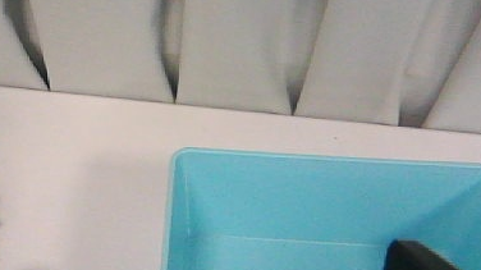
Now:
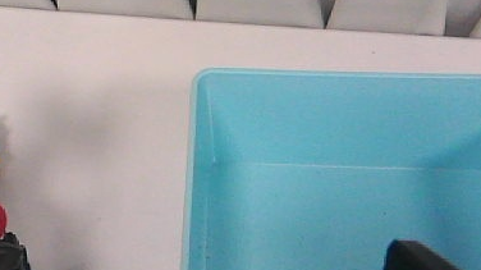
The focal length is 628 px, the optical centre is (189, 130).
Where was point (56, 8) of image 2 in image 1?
[49, 88]
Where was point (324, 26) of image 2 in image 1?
[291, 113]
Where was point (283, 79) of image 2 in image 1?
[252, 161]
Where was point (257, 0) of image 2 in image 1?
[232, 88]
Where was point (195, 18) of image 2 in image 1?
[175, 102]
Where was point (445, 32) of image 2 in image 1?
[400, 122]
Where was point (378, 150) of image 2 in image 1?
[337, 227]
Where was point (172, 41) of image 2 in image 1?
[153, 122]
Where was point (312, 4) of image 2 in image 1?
[281, 93]
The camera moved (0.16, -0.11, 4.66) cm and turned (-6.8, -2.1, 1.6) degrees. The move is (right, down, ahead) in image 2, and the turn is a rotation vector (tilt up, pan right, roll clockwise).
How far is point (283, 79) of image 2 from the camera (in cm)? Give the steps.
Same point in image 1: (252, 161)
Lens distortion: small
Corrected for the turn = (252, 161) rotated by (6.8, 2.1, -1.6) degrees = (275, 84)
Disparity in x = 275 - 283 = -8 px, too small to triangulate
Estimated depth: about 39.6 cm
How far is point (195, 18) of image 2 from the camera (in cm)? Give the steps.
Same point in image 1: (175, 102)
Lens distortion: small
Corrected for the turn = (175, 102) rotated by (6.8, 2.1, -1.6) degrees = (196, 27)
Disparity in y = 27 - 18 = 9 px, too small to triangulate
Estimated depth: about 56.5 cm
